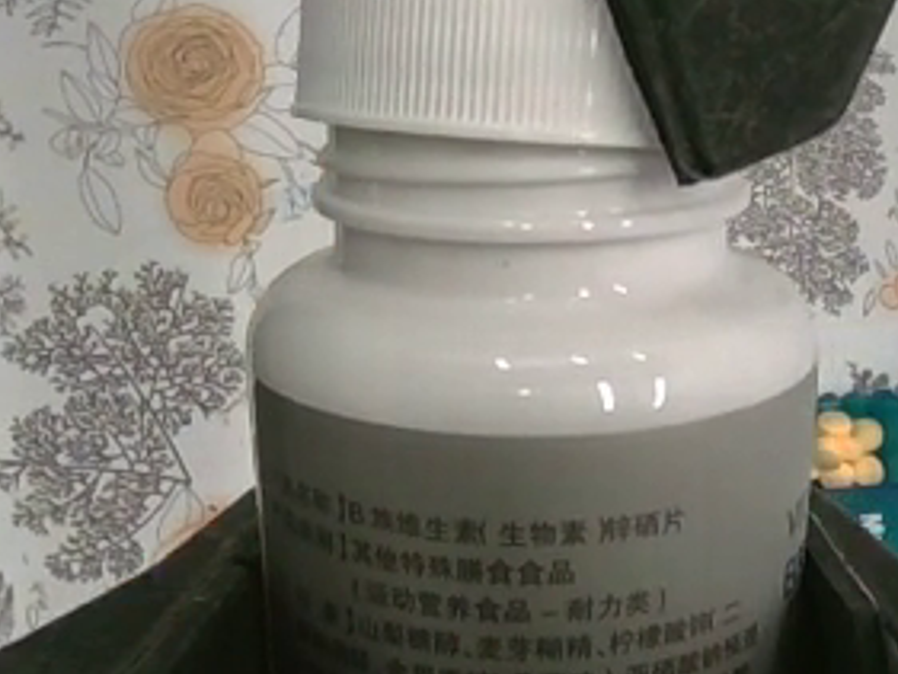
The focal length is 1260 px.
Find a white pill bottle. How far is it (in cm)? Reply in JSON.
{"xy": [532, 394], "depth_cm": 9.1}
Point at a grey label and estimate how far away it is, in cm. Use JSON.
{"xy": [538, 611], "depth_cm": 9.5}
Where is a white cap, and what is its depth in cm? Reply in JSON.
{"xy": [417, 52], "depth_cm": 9.0}
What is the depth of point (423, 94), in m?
0.090
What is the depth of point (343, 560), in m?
0.099
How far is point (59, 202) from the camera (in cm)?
33.8
